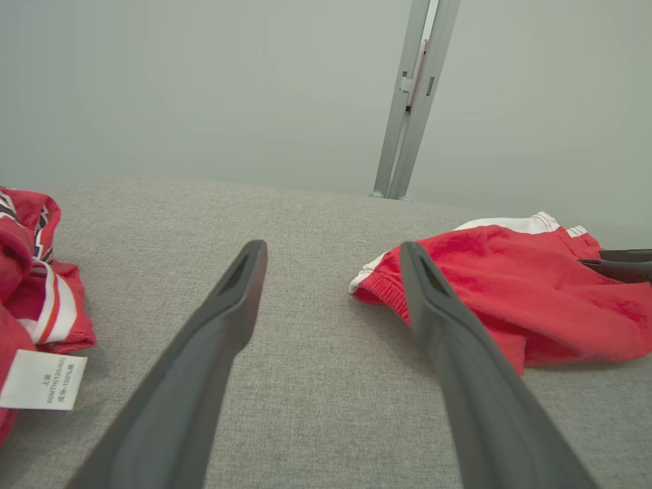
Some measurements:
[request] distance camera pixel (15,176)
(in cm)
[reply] Depth: 75.0 cm.
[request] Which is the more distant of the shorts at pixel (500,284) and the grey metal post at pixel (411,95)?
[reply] The grey metal post, I'd say.
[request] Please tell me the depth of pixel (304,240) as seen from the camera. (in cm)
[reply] Around 33.8 cm.
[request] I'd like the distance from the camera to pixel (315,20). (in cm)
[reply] Roughly 58.4 cm from the viewpoint.
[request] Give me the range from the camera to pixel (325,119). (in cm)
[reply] About 68.5 cm from the camera.
